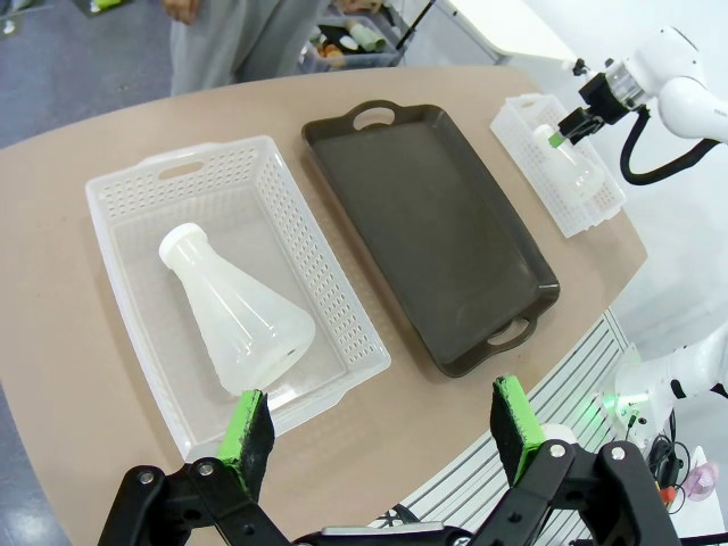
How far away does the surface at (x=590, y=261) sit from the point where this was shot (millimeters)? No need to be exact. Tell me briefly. Estimated at 719 millimeters.
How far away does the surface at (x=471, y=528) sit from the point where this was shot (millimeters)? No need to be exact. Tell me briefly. Estimated at 573 millimeters.
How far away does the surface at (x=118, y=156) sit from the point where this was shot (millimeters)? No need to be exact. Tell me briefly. Estimated at 434 millimeters.
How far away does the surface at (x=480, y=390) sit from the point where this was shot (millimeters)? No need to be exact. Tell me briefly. Estimated at 509 millimeters.
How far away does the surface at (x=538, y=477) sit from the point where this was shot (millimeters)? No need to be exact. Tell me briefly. Estimated at 83 millimeters.
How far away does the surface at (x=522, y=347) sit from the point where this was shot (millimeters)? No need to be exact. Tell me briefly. Estimated at 564 millimeters.
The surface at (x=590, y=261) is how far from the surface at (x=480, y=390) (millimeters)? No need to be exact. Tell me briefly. roughly 400 millimeters
